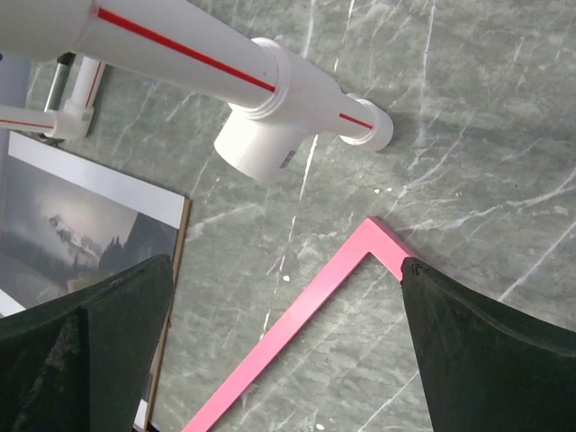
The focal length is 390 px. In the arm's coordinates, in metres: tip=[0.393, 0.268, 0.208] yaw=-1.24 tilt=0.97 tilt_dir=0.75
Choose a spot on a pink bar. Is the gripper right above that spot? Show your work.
Pink bar: pixel (373, 240)
Where the gripper would land: (416, 234)
Error right in the picture ≈ -0.028 m
Error up in the picture ≈ -0.005 m
Picture right, in the arm's axes = (cos(yaw), sin(yaw)) = (cos(-1.24), sin(-1.24)) = (0.325, -0.946)
Picture up, in the arm's axes = (-sin(yaw), cos(yaw)) = (0.946, 0.325)
Move = error right × picture right + error up × picture up = -0.028 × (0.325, -0.946) + (-0.005) × (0.946, 0.325) = (-0.014, 0.025) m
Target = tip + move = (0.393, 0.268) + (-0.014, 0.025) = (0.379, 0.293) m
Distance to move = √((-0.014)² + 0.025²) = 0.029 m
Lined up (within 0.02 m)? 0.029 ≥ 0.02, so no
